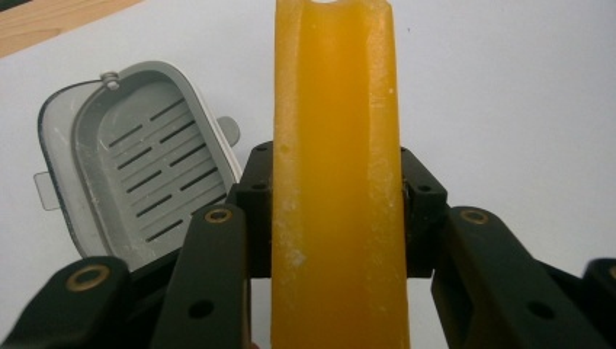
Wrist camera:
### Less than 0.3 metres between the lens and the surface at (x=5, y=221)?
yes

### Pick the farther one: the grey slotted tray at (x=137, y=175) or the surface at (x=397, y=16).
surface at (x=397, y=16)

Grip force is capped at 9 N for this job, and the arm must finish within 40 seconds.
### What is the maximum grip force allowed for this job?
9 N

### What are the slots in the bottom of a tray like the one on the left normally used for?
They let water drain away from whatever is resting on it.

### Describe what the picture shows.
A translucent yellow-orange bar stands upright between black mechanical parts, with a grey slotted tray with a clear lid on a white surface to the left.

### Under 0.1 metres from the camera, the surface at (x=5, y=99)?
no

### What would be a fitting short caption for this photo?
Orange bar and slotted grey tray

### Depth-wise, which is further back, the surface at (x=576, y=214) or the surface at (x=589, y=288)?
surface at (x=576, y=214)

